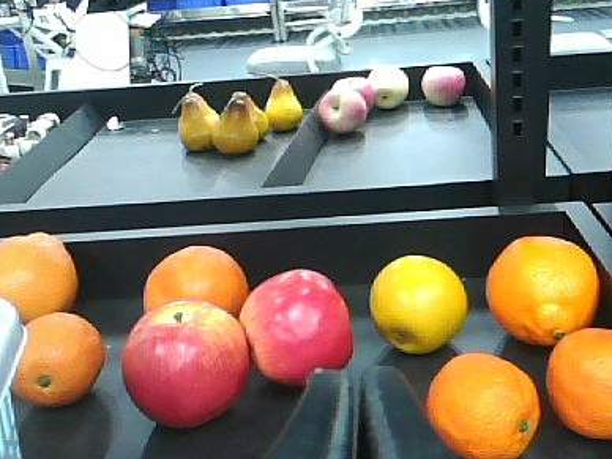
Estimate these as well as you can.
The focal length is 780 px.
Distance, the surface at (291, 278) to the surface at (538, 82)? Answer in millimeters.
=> 332
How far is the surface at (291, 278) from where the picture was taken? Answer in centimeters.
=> 63.7
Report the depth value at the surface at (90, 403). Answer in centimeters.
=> 66.8
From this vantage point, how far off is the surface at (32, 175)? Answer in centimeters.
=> 126.6
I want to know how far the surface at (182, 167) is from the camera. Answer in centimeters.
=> 128.2
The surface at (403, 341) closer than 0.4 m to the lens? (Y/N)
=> N
